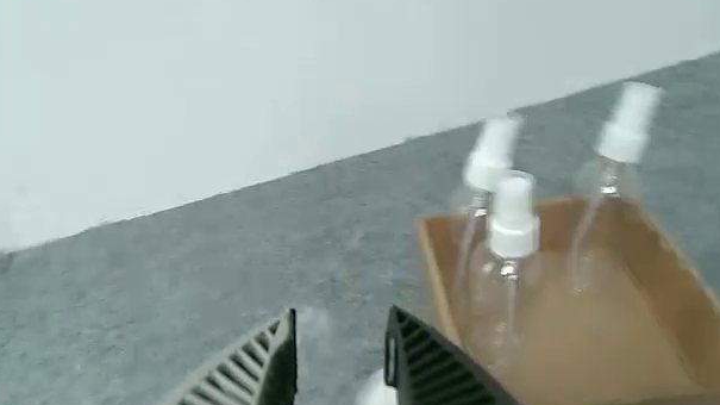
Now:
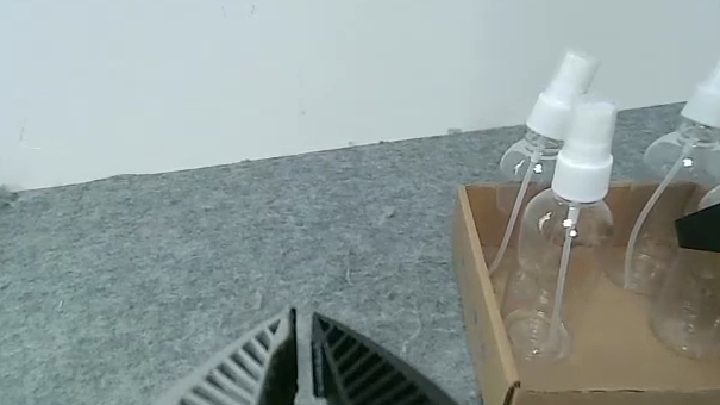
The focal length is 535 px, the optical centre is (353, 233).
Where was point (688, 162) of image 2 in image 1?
[609, 190]
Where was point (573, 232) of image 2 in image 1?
[513, 276]
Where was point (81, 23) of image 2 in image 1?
[49, 97]
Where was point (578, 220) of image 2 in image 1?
[516, 267]
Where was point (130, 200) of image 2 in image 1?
[125, 246]
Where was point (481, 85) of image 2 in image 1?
[433, 94]
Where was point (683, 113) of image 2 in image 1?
[602, 150]
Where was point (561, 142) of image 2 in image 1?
[497, 191]
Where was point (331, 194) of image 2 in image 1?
[306, 221]
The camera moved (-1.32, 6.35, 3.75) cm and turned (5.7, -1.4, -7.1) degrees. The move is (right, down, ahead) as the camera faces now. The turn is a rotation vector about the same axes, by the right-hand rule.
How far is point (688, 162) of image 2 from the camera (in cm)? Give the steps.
Same point in image 1: (609, 190)
Lens distortion: small
Without the rotation = (609, 190) rotated by (-5.7, 1.4, 7.1) degrees = (625, 276)
Parallax in y = 276 − 162 = 114 px
Pixels from centre = 276 − 233 = 43 px
Depth = (focal length × move down − pixels from centre × move ahead) ÷ parallax = (535 × 6.35 − 43 × 3.75) ÷ 114 = (3397.25 − 161.25) ÷ 114 = 3236 ÷ 114 = 28.4 cm
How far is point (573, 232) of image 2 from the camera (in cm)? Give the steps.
Same point in image 1: (513, 276)
Lens distortion: small
Without the rotation = (513, 276) rotated by (-5.7, 1.4, 7.1) degrees = (520, 351)
Parallax in y = 351 − 232 = 119 px
Pixels from centre = 351 − 233 = 118 px
Depth = (focal length × move down − pixels from centre × move ahead) ÷ parallax = (535 × 6.35 − 118 × 3.75) ÷ 119 = (3397.25 − 442.5) ÷ 119 = 2954.75 ÷ 119 = 24.8 cm
